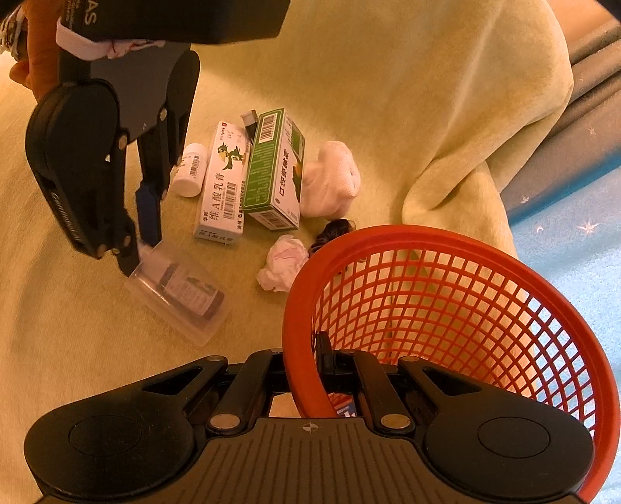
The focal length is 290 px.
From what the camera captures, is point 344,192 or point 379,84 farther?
point 379,84

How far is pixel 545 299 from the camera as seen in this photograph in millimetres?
134

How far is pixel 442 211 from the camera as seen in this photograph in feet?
1.151

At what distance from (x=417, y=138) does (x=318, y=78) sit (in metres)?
0.140

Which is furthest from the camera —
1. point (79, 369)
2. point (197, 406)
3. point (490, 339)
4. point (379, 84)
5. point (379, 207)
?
point (379, 207)

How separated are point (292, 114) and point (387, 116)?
4.55 inches

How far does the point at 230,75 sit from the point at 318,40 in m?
0.109

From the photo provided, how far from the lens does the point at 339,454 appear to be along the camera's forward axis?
48 millimetres

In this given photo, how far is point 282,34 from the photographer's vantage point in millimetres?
232

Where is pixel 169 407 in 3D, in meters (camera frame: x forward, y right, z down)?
(0.058, -0.037, 0.036)

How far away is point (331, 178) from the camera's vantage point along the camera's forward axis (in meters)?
0.223

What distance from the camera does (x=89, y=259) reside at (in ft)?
0.499

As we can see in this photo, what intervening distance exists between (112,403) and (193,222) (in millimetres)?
177

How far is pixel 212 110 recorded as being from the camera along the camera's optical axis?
0.257 metres

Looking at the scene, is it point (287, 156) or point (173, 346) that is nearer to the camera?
point (173, 346)

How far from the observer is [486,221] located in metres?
0.300

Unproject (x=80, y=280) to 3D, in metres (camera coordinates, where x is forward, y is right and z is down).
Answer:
(0.144, -0.158, 0.011)

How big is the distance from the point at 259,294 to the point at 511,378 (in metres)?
0.203

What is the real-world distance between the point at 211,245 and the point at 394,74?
0.262 m

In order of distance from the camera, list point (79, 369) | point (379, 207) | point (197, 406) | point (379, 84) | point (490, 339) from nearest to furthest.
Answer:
point (197, 406) < point (79, 369) < point (490, 339) < point (379, 84) < point (379, 207)

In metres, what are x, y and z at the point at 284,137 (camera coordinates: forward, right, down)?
(0.220, -0.027, -0.104)

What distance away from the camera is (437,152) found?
32.4cm

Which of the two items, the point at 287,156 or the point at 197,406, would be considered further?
the point at 287,156
